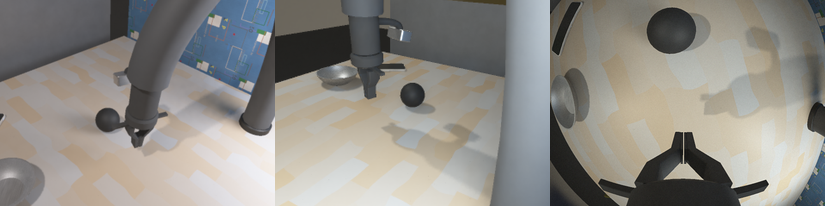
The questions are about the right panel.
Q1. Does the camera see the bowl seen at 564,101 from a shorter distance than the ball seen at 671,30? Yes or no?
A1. no

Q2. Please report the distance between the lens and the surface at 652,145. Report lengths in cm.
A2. 21.2cm

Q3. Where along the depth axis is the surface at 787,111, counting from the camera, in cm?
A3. 19.9cm

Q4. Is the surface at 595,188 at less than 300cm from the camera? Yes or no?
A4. yes

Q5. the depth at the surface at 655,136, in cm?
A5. 20.8cm

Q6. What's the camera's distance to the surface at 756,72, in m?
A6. 0.181m

